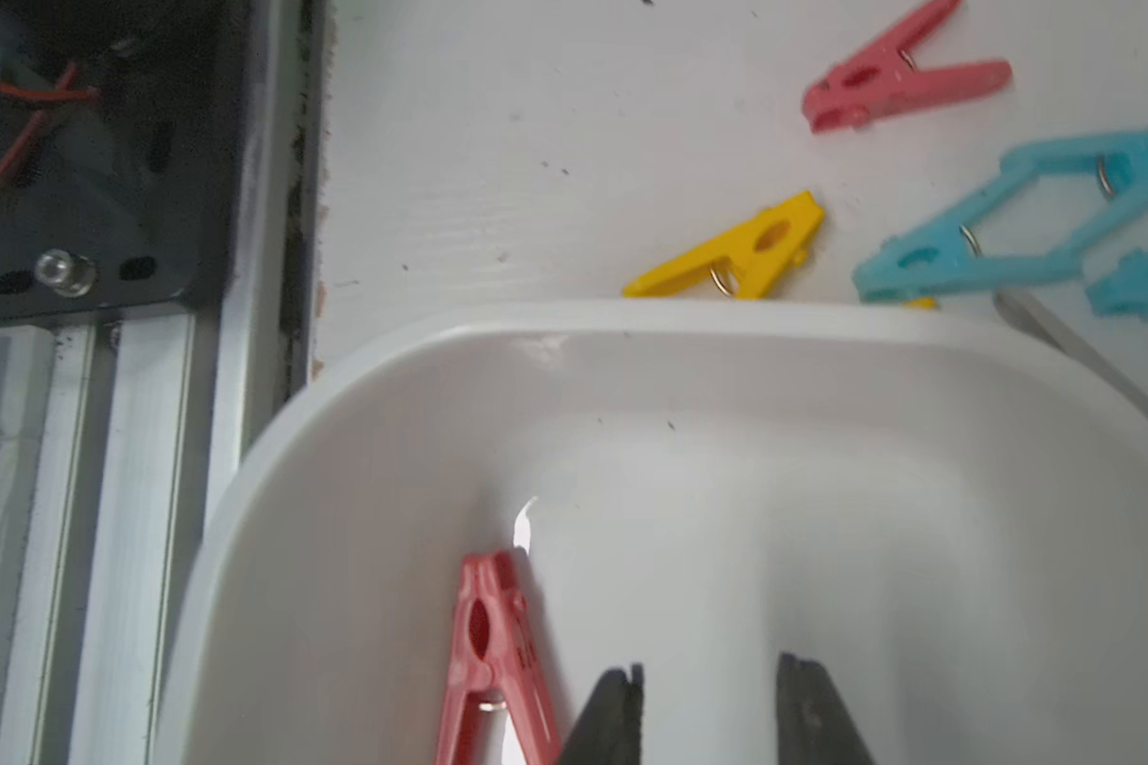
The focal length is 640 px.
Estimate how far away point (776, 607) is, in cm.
15.1
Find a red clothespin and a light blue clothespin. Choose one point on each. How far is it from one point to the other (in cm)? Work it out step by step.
Red clothespin: pixel (492, 641), depth ≈ 14.6 cm
Light blue clothespin: pixel (1142, 163), depth ≈ 16.7 cm
Offset across the image ≈ 19.5 cm
Depth offset = 16.7 − 14.6 = 2.1 cm
Distance = √(offset across the image² + depth offset²) = √(19.5² + 2.1²) = 19.6 cm
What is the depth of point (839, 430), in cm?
15.3
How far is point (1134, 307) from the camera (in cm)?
16.2
